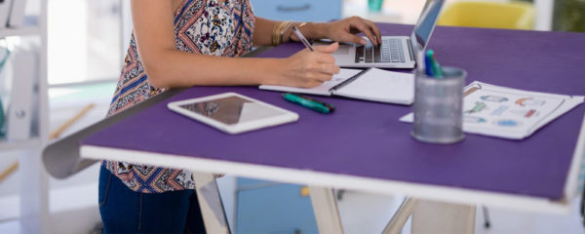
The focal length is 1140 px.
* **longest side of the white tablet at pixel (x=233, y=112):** 0.7 feet
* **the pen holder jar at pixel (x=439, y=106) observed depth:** 5.6 feet
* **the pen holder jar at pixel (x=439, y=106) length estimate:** 0.4 feet
